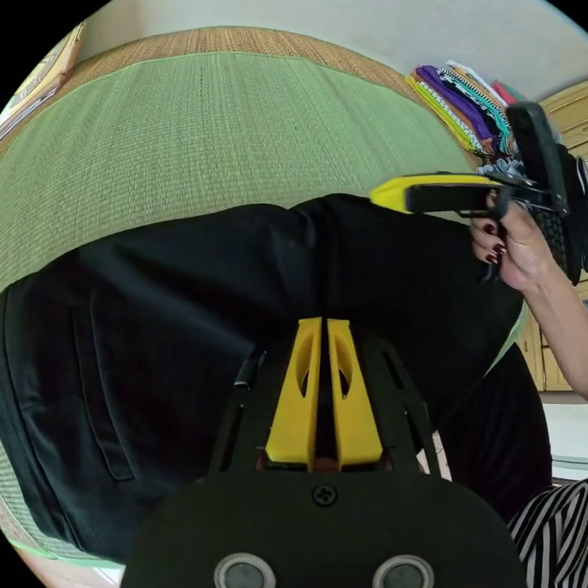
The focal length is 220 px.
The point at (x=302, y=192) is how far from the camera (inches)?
Looks like 9.7 inches.

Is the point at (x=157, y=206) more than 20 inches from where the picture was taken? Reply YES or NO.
NO

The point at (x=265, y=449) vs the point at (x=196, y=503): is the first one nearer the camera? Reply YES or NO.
NO

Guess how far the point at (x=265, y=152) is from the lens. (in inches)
About 9.9 inches.

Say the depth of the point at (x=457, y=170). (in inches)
Looks like 18.1 inches.

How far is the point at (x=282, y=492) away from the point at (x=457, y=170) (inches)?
approx 28.7 inches

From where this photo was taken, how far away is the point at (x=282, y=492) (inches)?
1.6 inches or so.

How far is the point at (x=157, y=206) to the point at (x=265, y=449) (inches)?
Straight line: 8.8 inches.

